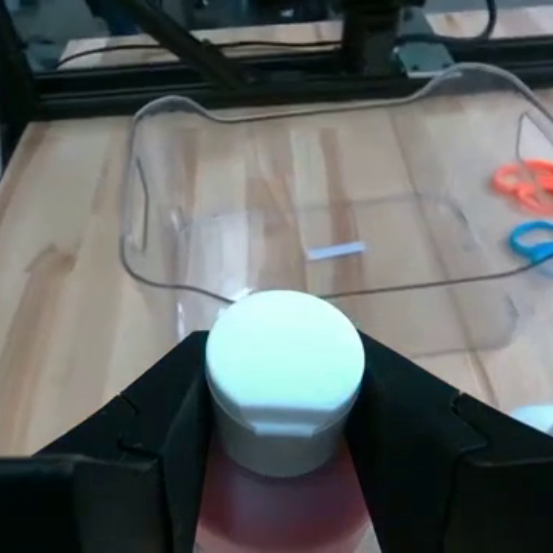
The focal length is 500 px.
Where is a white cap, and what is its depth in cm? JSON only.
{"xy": [286, 358], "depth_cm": 9.0}
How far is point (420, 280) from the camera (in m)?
0.354
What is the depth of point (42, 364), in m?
0.333
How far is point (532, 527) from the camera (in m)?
0.048
